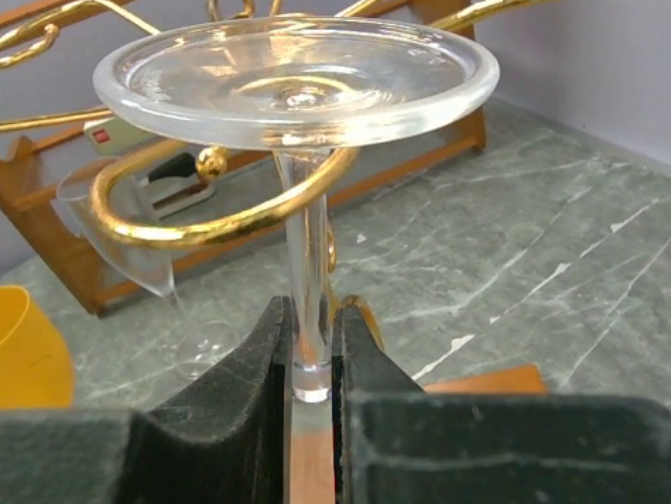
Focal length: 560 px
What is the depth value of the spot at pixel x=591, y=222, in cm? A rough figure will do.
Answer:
That's 53 cm.
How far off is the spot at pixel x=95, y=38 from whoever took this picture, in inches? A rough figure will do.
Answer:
Maybe 27 in.
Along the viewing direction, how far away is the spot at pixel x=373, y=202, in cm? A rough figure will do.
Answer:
I'd estimate 64 cm.
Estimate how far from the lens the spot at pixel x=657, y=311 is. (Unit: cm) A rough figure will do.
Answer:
About 44 cm.
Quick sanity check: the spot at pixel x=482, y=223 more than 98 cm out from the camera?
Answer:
no
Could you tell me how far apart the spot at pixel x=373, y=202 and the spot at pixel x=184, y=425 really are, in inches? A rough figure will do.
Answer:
About 23 in.
